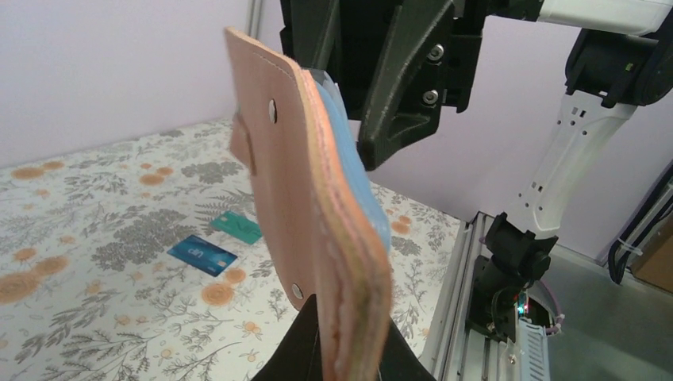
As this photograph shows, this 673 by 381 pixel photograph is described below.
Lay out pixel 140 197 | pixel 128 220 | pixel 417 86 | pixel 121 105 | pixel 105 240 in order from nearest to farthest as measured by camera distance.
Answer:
pixel 417 86
pixel 105 240
pixel 128 220
pixel 140 197
pixel 121 105

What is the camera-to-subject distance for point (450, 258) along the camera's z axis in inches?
25.65

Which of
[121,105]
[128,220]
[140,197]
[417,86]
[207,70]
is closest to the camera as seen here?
[417,86]

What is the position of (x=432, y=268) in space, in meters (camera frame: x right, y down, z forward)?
(0.168, 0.140, 0.608)

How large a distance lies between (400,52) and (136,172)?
2.136ft

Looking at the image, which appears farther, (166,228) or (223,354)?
(166,228)

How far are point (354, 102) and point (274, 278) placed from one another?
1.209ft

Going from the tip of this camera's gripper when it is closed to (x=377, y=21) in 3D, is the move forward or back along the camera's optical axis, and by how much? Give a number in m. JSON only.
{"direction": "forward", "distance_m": 0.061}

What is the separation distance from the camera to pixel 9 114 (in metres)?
0.537

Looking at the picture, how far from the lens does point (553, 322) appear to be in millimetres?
547

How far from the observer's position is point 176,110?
823 millimetres

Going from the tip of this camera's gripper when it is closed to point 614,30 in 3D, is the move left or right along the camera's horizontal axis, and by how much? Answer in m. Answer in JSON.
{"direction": "right", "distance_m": 0.259}

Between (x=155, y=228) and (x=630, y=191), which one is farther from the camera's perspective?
(x=630, y=191)

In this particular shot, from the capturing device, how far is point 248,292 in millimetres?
461

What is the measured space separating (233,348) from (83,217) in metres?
0.314

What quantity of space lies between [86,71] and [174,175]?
23.3cm

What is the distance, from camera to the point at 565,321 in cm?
56.8

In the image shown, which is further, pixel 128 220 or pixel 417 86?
pixel 128 220

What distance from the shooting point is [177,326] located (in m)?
0.391

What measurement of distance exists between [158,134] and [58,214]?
13.40 inches

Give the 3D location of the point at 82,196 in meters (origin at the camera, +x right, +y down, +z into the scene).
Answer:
(-0.408, 0.011, 0.543)

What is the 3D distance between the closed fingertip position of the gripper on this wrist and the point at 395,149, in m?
0.073

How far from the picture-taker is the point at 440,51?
14.4cm

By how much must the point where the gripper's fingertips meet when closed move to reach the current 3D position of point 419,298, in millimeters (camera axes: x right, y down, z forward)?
(125, 134, 439)

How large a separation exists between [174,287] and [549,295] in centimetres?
61.4

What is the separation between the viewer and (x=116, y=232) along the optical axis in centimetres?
49.4

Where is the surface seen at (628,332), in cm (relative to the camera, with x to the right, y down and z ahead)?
(50.0, 24.6, 58.4)
